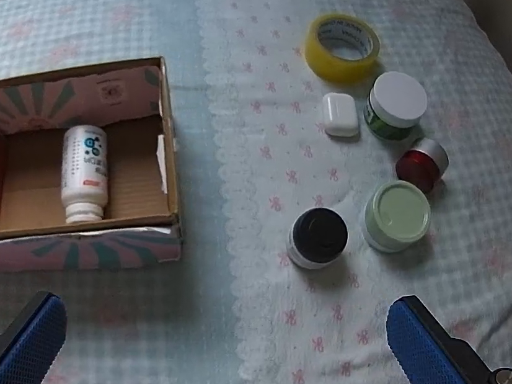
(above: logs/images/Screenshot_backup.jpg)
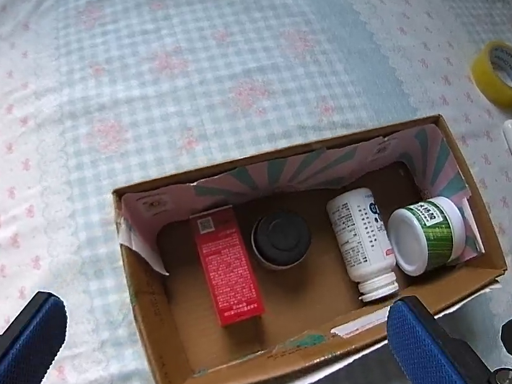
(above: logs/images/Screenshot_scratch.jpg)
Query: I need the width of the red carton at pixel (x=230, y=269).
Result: 4.1 cm
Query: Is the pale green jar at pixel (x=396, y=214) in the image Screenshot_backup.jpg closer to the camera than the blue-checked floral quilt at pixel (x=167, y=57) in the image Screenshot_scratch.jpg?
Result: yes
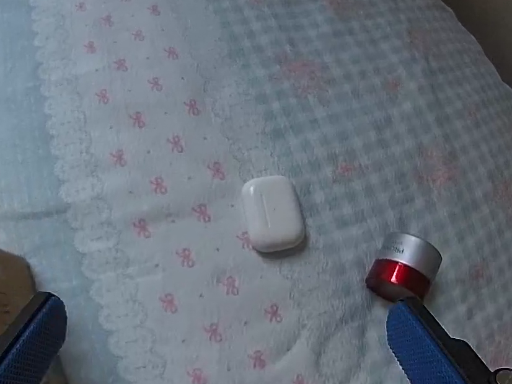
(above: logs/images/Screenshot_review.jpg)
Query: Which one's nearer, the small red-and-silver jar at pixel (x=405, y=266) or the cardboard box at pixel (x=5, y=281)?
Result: the cardboard box
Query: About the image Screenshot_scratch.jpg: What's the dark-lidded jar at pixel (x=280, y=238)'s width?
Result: 5.5 cm
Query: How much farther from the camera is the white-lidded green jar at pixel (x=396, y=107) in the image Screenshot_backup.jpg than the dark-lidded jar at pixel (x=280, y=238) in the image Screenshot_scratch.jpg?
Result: 5.8 cm
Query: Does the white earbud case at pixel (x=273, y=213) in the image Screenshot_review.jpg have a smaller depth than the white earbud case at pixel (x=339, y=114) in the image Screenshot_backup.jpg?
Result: yes
